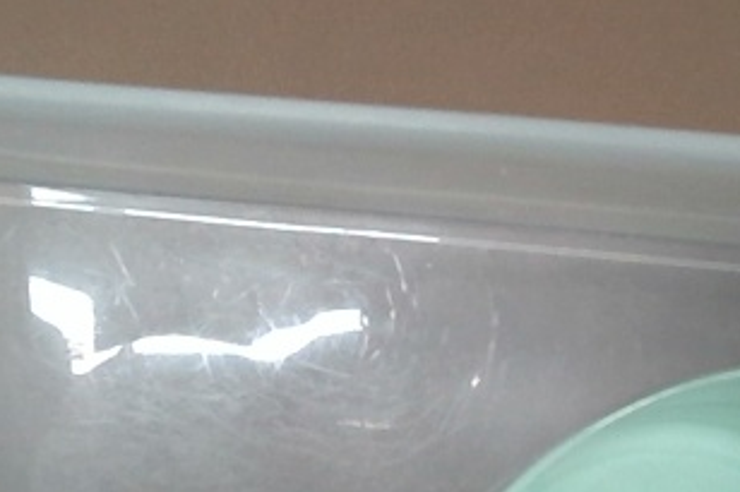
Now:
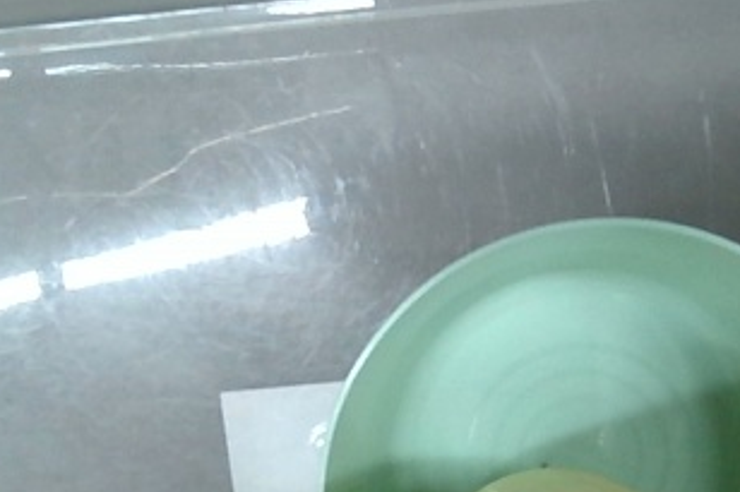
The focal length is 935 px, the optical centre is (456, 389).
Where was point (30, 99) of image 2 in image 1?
[189, 258]
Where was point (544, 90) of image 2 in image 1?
[623, 331]
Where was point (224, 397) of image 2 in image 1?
out of view
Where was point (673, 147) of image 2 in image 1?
hidden
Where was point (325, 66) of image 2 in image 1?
[443, 278]
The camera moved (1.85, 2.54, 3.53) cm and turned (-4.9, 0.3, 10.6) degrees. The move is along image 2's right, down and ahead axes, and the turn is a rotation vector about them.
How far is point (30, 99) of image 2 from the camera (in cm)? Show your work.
Same point in image 1: (189, 258)
Lens distortion: small
With the camera's turn undone = (189, 258) rotated by (4.9, -0.3, -10.6) degrees = (153, 228)
Disparity in y = 228 - 99 = 129 px
Pixels from centre = 228 - 389 = -161 px
Depth = (focal length * move down - pixels from centre * move ahead) / disparity = (935 * 2.54 - (-161) * 3.53) / 129 = (2374.9 - (-568.33)) / 129 = 2943.23 / 129 = 22.8 cm
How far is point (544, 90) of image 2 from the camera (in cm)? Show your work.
Same point in image 1: (623, 331)
Lens distortion: small
With the camera's turn undone = (623, 331) rotated by (4.9, -0.3, -10.6) degrees = (599, 221)
Disparity in y = 221 - 90 = 131 px
Pixels from centre = 221 - 389 = -168 px
Depth = (focal length * move down - pixels from centre * move ahead) / disparity = (935 * 2.54 - (-168) * 3.53) / 131 = (2374.9 - (-593.04)) / 131 = 2967.94 / 131 = 22.7 cm
